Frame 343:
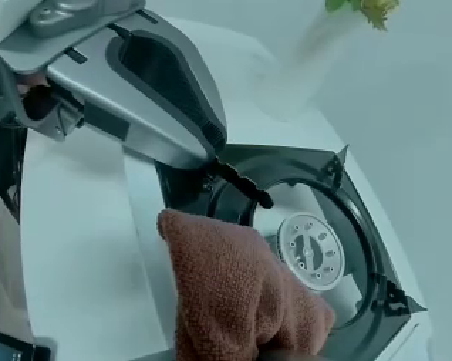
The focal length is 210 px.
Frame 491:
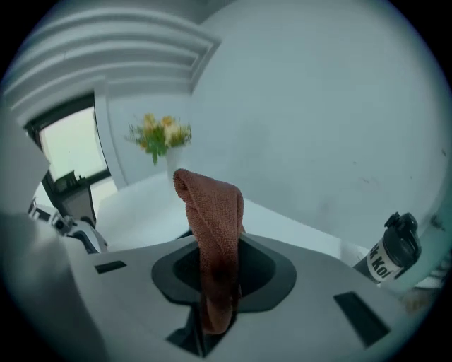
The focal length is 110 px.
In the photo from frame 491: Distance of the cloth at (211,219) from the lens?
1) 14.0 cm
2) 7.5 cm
2

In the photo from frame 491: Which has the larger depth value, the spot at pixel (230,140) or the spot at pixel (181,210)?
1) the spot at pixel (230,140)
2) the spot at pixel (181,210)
1

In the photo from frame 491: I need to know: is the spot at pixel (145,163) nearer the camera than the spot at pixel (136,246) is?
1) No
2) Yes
1

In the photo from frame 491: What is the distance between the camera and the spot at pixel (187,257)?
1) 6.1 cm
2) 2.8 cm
1

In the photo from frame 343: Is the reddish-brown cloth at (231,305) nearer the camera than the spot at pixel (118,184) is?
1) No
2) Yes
2

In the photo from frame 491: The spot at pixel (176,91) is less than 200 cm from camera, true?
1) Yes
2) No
1

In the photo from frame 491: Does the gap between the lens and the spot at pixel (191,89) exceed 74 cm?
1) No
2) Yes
2

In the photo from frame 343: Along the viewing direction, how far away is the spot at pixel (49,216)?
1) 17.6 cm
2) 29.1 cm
1

